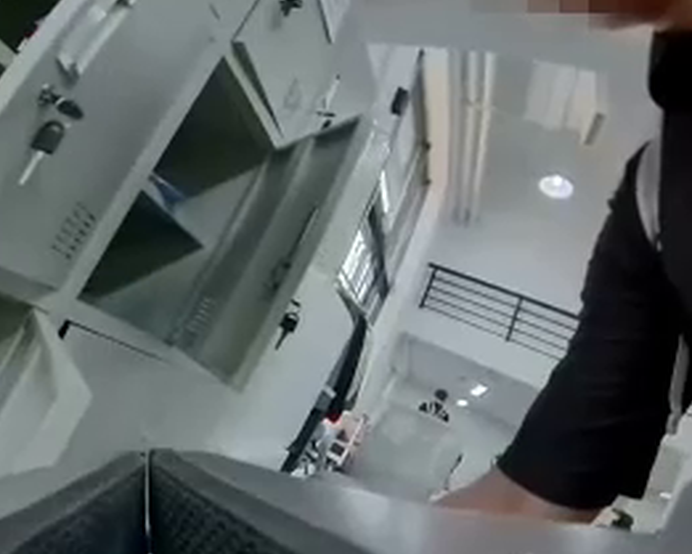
In terms of distance to the camera, between point (163, 239) and point (473, 319) the larger belongs to point (473, 319).
From where the picture was taken, point (478, 70) is about 4.94 metres away.
The range from the camera to point (510, 319) is 7.01 metres.
Given point (94, 242) and point (197, 131), the farther one from the lens is point (197, 131).
